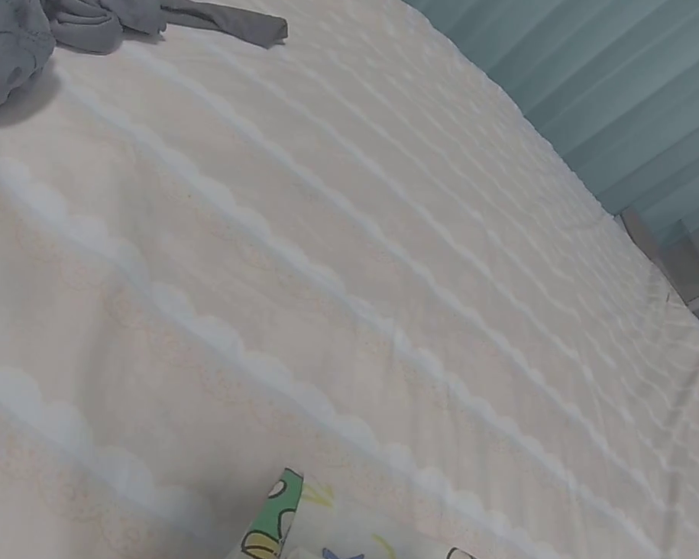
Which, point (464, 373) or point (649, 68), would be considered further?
point (649, 68)

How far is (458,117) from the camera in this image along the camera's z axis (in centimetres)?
62.6

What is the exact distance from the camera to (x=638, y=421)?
1.357 ft

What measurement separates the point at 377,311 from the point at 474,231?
20.4cm

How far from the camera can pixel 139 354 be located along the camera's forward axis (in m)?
0.168

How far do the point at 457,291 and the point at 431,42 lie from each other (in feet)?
2.424

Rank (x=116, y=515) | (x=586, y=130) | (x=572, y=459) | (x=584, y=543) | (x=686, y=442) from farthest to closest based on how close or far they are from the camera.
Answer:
(x=586, y=130)
(x=686, y=442)
(x=572, y=459)
(x=584, y=543)
(x=116, y=515)

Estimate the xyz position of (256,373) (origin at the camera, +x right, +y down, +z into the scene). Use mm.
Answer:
(-47, 44, 192)

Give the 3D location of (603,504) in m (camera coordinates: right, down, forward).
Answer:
(0.235, 0.201, 0.277)

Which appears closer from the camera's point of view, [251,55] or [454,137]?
[251,55]

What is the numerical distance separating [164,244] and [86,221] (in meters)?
0.042

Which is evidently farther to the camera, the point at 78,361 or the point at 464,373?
the point at 464,373

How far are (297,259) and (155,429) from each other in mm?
133

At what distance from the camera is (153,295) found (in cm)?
18.7

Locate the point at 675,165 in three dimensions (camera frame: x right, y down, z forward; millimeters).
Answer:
(1187, -512, 1210)

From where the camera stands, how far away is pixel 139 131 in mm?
245

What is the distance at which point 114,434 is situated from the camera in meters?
0.142

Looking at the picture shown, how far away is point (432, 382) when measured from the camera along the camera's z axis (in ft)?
0.822

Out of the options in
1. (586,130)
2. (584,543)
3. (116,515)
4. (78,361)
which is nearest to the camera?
(116,515)

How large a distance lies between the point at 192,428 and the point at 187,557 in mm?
54

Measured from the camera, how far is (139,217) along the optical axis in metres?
0.209

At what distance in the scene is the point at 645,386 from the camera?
1.640ft

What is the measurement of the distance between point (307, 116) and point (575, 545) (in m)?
0.431
